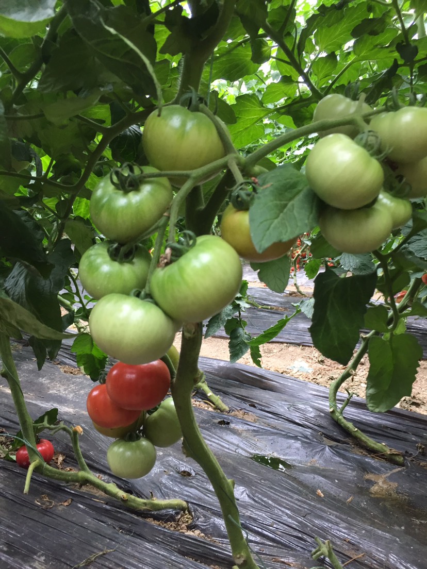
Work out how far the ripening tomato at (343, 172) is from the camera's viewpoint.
0.481 m

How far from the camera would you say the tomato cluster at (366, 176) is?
0.486 m

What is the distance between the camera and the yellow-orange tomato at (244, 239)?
0.523 m

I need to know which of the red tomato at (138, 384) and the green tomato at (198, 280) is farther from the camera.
the red tomato

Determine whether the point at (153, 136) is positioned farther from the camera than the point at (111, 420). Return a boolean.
false

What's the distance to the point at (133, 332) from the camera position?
0.487 m

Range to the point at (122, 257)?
0.556 m

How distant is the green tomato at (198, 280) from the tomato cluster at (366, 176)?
0.163 m

